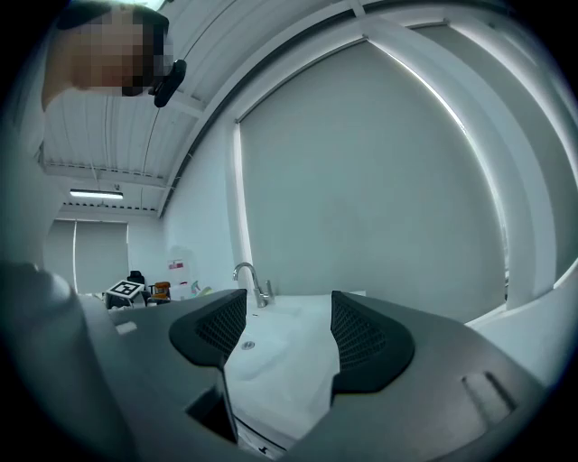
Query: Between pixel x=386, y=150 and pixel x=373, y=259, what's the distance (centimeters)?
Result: 53.2 cm
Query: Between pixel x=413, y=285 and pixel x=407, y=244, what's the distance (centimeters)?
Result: 18.5 cm
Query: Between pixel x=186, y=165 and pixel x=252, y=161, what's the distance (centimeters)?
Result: 163.3 cm
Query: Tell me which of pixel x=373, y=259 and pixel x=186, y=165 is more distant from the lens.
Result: pixel x=186, y=165
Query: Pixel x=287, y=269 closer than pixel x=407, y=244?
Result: no
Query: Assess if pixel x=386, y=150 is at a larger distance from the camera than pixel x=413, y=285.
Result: yes
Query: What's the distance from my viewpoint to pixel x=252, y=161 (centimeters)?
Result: 103.8 cm
